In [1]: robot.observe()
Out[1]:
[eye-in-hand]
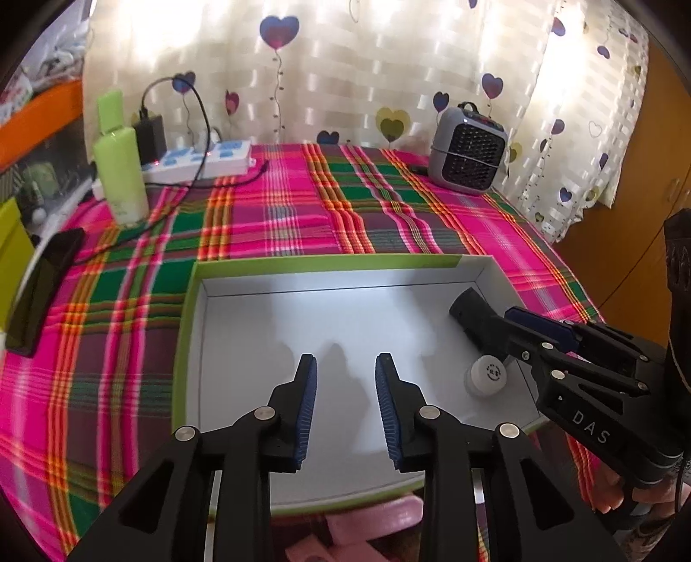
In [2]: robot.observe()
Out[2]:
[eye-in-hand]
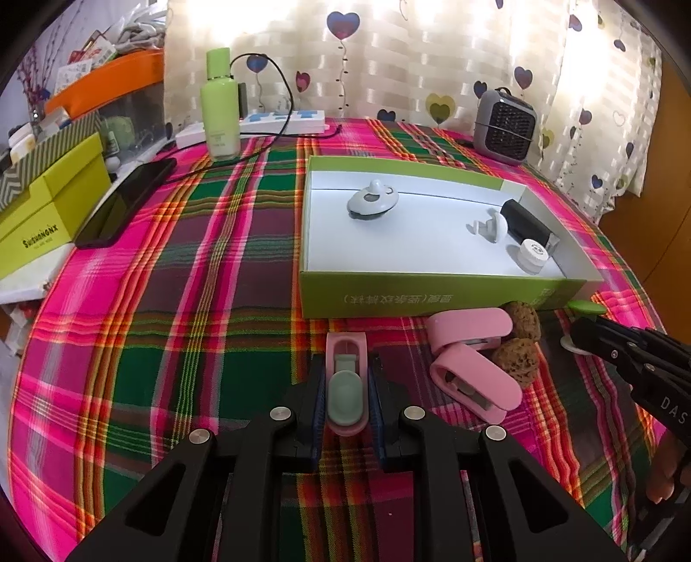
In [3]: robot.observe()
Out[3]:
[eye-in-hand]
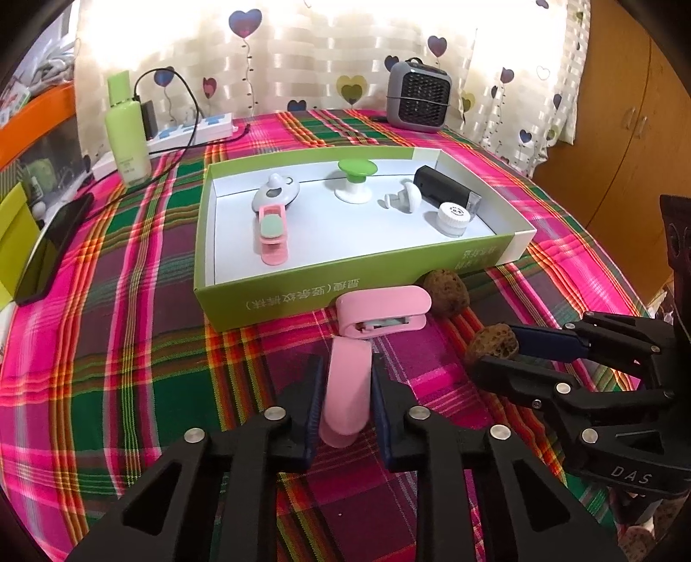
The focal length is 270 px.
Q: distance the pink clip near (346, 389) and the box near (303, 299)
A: 2in
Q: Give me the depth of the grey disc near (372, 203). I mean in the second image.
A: About 8in.
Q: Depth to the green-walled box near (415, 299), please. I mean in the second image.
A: Roughly 5in.
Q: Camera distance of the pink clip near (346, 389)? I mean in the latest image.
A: That's 4in.
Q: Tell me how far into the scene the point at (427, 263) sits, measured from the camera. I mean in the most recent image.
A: Somewhere near 6in.
